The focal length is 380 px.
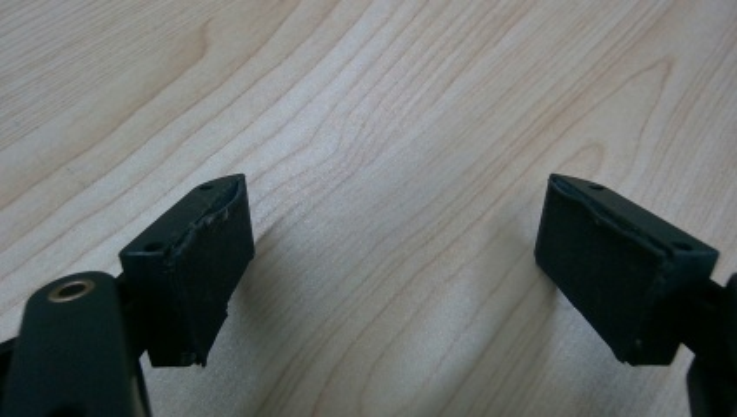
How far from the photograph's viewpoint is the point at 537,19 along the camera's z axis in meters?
0.140

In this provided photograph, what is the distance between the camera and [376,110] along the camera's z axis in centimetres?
12.2

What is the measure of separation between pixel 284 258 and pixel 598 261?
74mm

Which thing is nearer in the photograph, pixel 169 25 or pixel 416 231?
pixel 416 231

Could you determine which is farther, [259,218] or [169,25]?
[169,25]

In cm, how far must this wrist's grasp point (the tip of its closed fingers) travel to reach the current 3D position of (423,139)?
2.3

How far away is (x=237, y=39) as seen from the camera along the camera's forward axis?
13.5cm

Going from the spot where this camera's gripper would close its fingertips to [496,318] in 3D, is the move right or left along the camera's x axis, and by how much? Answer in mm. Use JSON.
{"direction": "right", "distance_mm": 28}

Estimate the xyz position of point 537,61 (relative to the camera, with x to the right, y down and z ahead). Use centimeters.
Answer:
(5.9, -5.2, 13.1)

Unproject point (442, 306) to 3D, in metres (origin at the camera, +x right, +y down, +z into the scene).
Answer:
(0.019, 0.025, 0.097)

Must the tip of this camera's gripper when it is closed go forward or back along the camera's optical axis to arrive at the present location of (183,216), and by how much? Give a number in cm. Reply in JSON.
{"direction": "back", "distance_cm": 3.6}

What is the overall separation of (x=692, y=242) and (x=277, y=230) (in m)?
0.090

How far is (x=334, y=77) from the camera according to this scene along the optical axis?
128mm

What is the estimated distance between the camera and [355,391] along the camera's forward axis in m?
0.089

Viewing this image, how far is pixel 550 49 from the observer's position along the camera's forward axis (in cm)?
13.3

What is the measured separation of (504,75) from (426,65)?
0.027 m

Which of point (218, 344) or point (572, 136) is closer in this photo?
point (218, 344)

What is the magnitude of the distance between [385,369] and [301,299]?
0.089 feet

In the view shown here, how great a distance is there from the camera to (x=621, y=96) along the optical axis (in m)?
0.125

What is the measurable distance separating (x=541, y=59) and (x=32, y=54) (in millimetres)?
179

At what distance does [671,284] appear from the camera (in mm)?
61

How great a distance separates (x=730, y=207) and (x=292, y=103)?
0.442 ft

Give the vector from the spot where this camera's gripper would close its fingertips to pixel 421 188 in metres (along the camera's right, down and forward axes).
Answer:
(0.011, -0.001, 0.003)

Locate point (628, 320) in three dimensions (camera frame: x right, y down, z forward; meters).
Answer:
(0.047, 0.020, 0.068)

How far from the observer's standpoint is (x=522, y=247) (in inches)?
4.06
